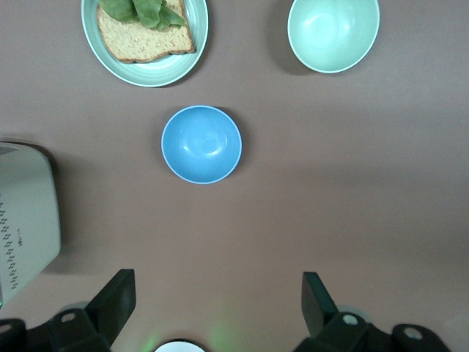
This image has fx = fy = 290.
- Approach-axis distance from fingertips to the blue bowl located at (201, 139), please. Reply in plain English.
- Measured along the approach axis, the fingertips are short of the blue bowl located at (201, 139) by 37.2cm.
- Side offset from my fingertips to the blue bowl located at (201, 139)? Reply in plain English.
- Measured sideways from the fingers, the position of the blue bowl located at (201, 139) is 5.6cm to the left.
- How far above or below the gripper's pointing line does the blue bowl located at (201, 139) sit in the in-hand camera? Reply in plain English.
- On the wrist cam picture, the blue bowl located at (201, 139) is away from where the fingers aim, vertically, by 10.3cm up.
